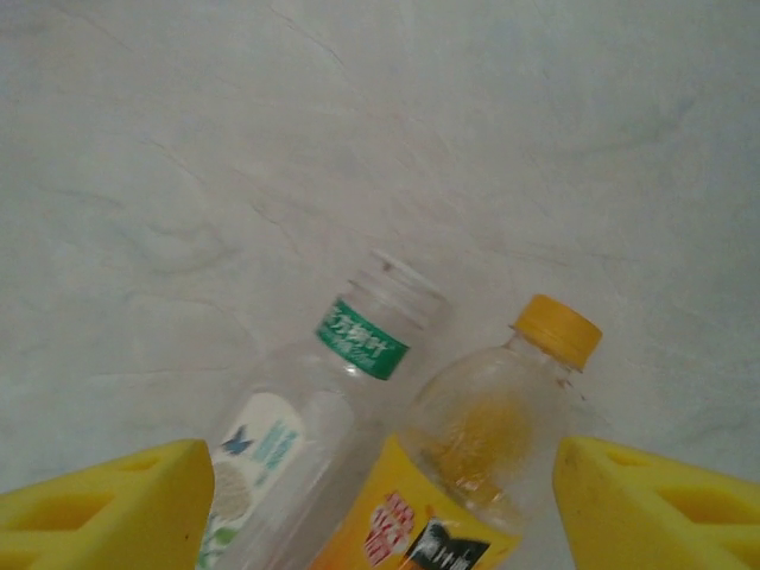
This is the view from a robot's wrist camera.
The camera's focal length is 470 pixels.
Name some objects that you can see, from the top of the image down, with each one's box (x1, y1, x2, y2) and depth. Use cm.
clear plastic bottle: [196, 252, 443, 570]; 18.6 cm
clear plastic bottle: [311, 296, 601, 570]; 16.0 cm

